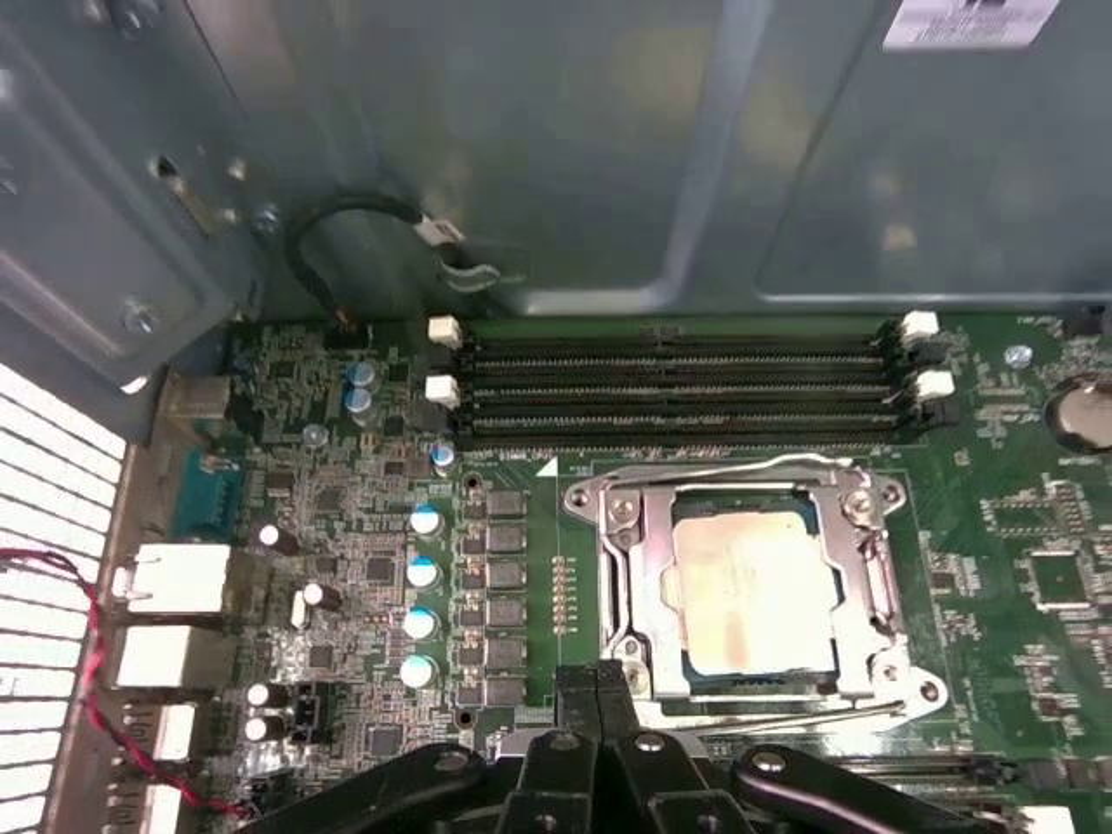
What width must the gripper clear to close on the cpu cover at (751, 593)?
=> roughly 4.8 cm
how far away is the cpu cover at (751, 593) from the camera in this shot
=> roughly 18.8 cm
